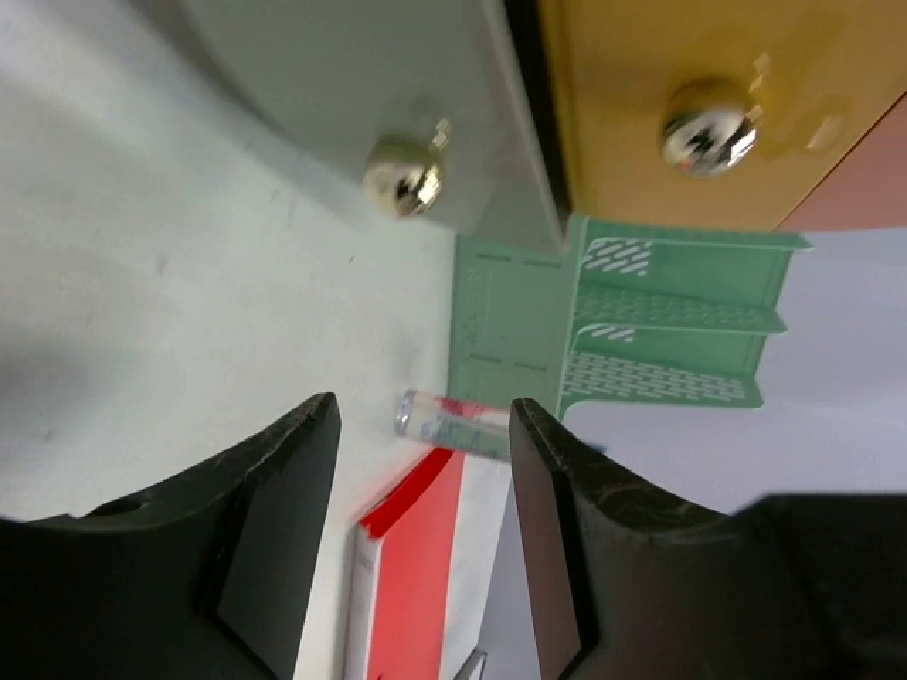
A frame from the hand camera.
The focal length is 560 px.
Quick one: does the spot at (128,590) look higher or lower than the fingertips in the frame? Lower.
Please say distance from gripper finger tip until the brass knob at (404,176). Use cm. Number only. 6.3
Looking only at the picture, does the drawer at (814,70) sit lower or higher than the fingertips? Higher.
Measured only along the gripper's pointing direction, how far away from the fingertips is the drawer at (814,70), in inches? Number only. 1.8
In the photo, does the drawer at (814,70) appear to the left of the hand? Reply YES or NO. NO.
